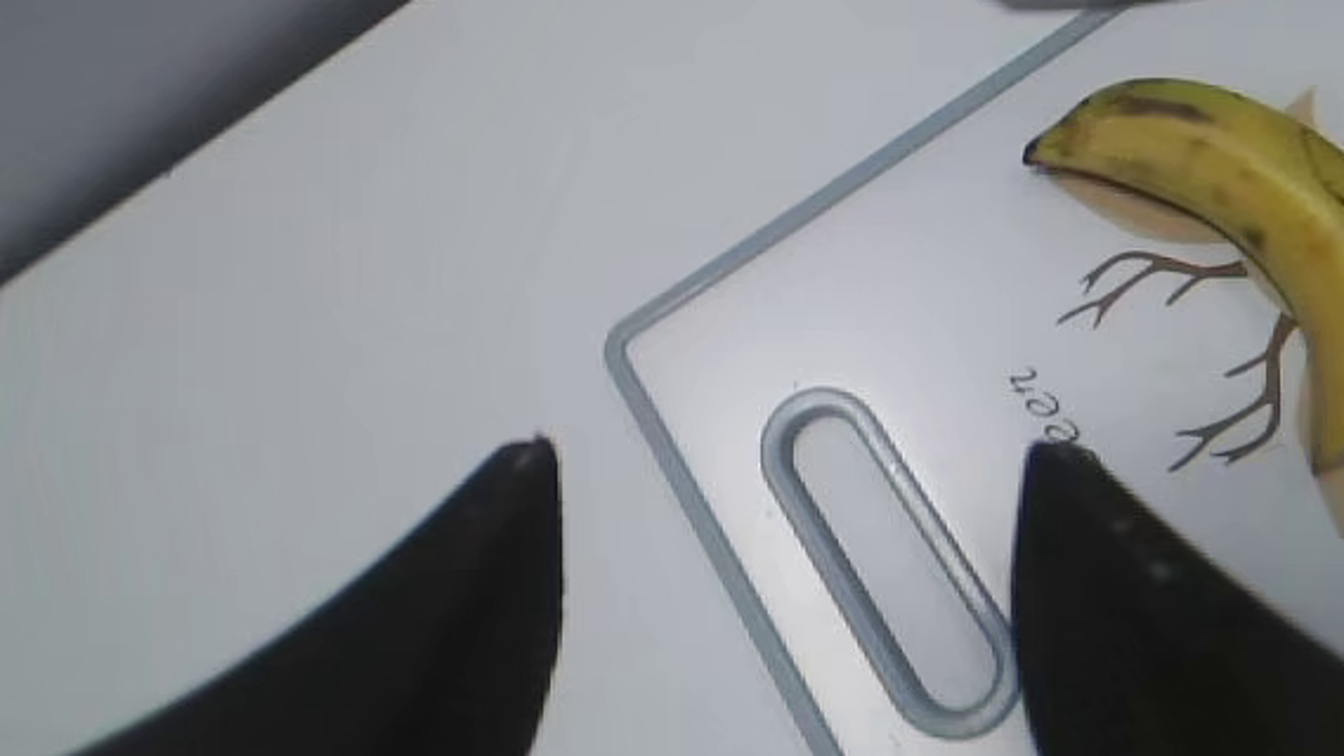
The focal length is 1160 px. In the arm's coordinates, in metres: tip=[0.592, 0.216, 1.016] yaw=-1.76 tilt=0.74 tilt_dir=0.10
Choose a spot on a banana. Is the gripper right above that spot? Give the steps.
Banana: pixel (1198, 147)
Spot straight below the gripper: (974, 606)
Error right in the picture ≈ 0.071 m
Error up in the picture ≈ 0.122 m
Picture right, in the arm's axes = (cos(yaw), sin(yaw)) = (cos(-1.76), sin(-1.76)) = (-0.188, -0.982)
Picture up, in the arm's axes = (-sin(yaw), cos(yaw)) = (0.982, -0.188)
Move = error right × picture right + error up × picture up = 0.071 × (-0.188, -0.982) + 0.122 × (0.982, -0.188) = (0.106, -0.093) m
New position = tip + move = (0.592, 0.216) + (0.106, -0.093) = (0.698, 0.123) m
Length of the move = √(0.106² + (-0.093)²) = 0.141 m
Lined up (within 0.02 m)? 0.141 ≥ 0.02, so no
